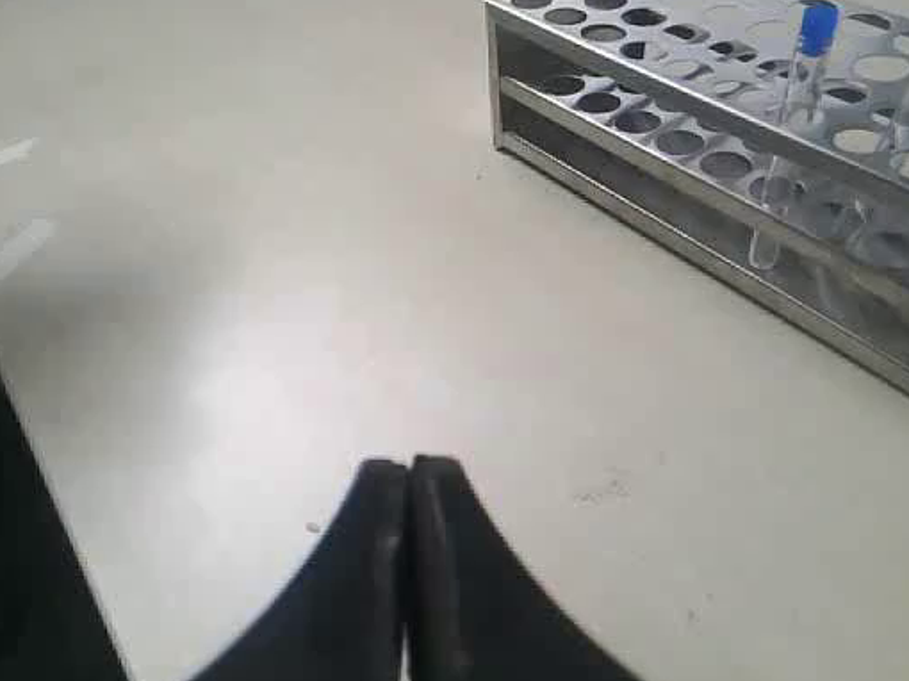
Q1. How should I move — left/right, up/down — so the gripper aims at the rack @ (653, 90)?
A1. 10.6 cm right and 1.9 cm up, then it's aligned.

Q2. Gripper needs to go left or right to reach the blue-capped tubes @ (810, 45)?
A2. Right, judging by the image.

Q3. what is distance of the rack @ (653, 90) to the camera
A3. About 37.8 cm.

Q4. The blue-capped tubes @ (810, 45): how far in front of the fingers, along the direction the hand points?
A4. Roughly 23.4 cm ahead of the tips.

